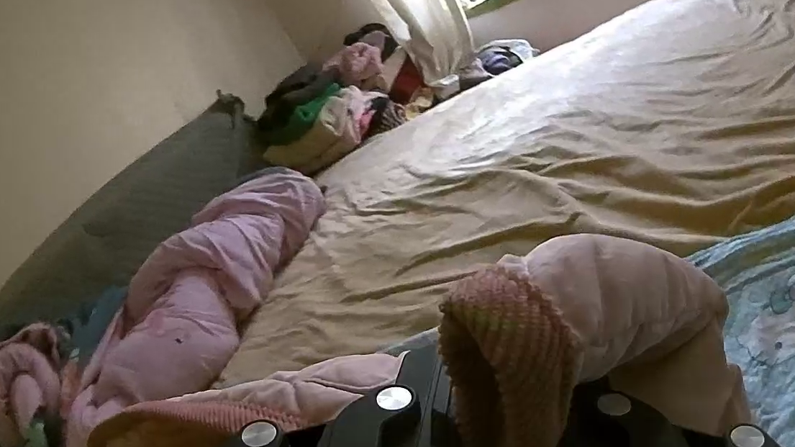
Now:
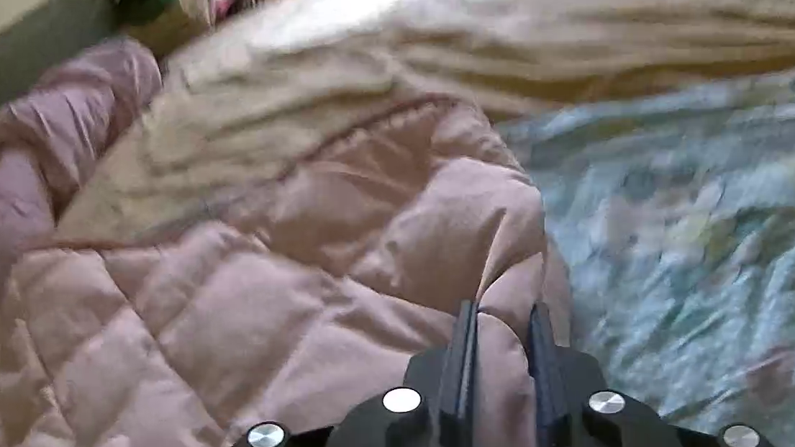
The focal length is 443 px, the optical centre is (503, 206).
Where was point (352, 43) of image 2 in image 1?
[515, 170]
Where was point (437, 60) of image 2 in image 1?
[603, 191]
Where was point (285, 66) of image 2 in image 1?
[455, 193]
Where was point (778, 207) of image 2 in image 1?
out of view
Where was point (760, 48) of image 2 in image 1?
out of view
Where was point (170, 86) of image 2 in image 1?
[335, 207]
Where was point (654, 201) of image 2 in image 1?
[792, 313]
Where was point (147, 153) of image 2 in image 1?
[337, 279]
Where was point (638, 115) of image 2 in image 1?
[776, 238]
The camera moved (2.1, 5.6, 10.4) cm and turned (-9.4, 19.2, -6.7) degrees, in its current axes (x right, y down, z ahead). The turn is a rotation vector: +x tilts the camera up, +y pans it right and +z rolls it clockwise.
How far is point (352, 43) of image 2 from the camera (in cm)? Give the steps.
Same point in image 1: (515, 170)
Lens distortion: too large to triangulate
Estimated depth: about 63.1 cm
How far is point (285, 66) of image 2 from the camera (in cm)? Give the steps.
Same point in image 1: (455, 193)
Lens distortion: too large to triangulate
Estimated depth: about 66.2 cm
